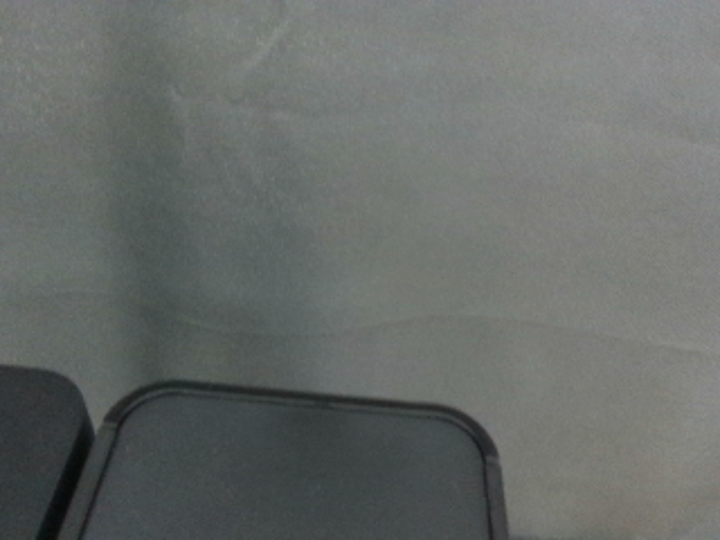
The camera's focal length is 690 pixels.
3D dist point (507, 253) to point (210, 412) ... 8.5 inches
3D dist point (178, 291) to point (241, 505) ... 7.8 inches
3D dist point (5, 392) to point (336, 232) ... 7.0 inches
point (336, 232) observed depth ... 13.8 inches
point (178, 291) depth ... 14.5 inches
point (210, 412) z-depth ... 8.3 inches
